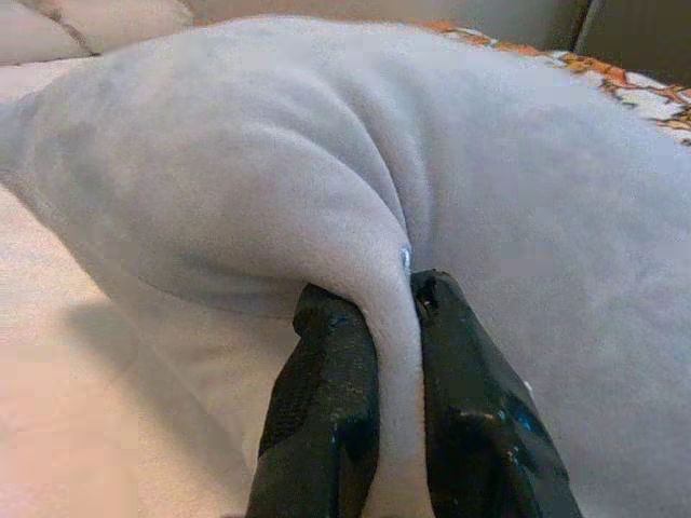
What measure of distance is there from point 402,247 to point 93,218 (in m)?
0.11

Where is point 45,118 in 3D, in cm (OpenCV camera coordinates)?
(-12.2, -5.7, 17.4)

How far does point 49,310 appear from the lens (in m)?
0.35

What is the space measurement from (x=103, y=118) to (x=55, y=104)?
48mm

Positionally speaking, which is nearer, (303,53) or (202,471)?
(303,53)

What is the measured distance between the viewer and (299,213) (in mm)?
84

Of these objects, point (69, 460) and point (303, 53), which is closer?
point (303, 53)

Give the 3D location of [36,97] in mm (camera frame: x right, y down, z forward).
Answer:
(-136, -71, 187)

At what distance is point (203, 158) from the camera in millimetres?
100

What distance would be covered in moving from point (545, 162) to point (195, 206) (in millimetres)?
92

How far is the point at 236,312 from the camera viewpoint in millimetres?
120

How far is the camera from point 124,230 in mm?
125

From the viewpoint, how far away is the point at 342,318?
73 mm

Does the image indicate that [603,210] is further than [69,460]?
No

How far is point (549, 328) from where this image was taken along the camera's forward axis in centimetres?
10.3

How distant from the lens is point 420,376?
69mm

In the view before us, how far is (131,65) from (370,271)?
136mm

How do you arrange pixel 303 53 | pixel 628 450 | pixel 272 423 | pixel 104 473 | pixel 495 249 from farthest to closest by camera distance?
pixel 104 473 → pixel 303 53 → pixel 495 249 → pixel 628 450 → pixel 272 423

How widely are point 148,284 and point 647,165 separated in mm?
142

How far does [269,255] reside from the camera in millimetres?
87

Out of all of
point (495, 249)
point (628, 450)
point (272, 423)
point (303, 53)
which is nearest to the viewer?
point (272, 423)

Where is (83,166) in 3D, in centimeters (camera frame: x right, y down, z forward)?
(-8.8, -3.1, 14.4)
